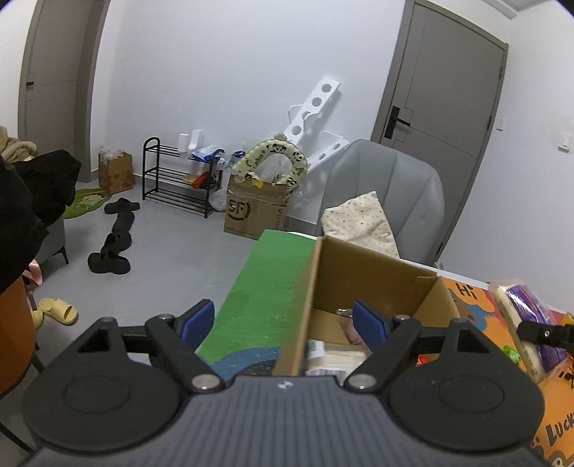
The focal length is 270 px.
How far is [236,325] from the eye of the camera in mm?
286

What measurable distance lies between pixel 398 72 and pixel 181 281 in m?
1.89

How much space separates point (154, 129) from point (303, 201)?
138.4 cm

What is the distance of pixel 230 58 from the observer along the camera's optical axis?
1.58 metres

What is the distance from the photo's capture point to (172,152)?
1.90 metres

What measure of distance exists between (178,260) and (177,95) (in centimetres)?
129.7

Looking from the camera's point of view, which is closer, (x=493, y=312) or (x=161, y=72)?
(x=493, y=312)

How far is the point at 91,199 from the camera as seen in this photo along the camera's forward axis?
1.80 metres

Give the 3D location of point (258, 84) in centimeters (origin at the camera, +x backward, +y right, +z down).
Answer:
(-164.2, -18.3, -108.9)

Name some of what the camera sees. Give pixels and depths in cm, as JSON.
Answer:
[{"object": "box", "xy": [362, 287], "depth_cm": 30.3}, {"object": "door", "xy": [441, 118], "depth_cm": 151.1}]

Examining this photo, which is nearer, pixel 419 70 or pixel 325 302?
pixel 325 302

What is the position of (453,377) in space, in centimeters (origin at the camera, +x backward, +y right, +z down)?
(-5.4, 4.5, 3.6)

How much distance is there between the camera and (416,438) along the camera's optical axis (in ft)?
0.12

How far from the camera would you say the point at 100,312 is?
1.02 m

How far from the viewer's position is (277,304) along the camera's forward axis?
33.4 centimetres

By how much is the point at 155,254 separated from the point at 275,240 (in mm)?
1261

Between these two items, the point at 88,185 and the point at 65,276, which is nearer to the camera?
the point at 65,276

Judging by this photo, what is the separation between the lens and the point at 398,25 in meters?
1.27
